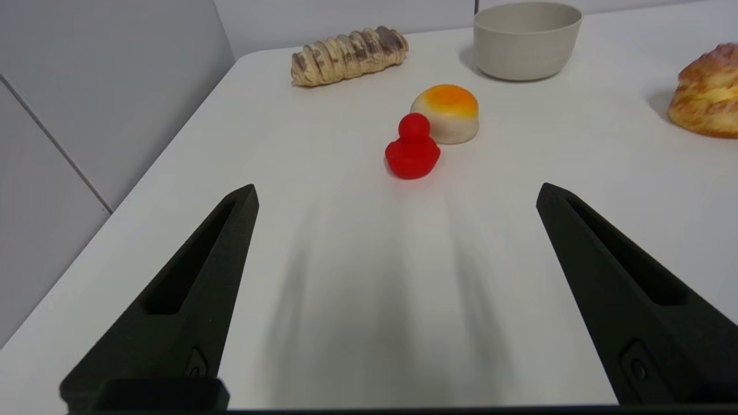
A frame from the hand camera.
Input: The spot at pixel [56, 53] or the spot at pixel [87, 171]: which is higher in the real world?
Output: The spot at pixel [56, 53].
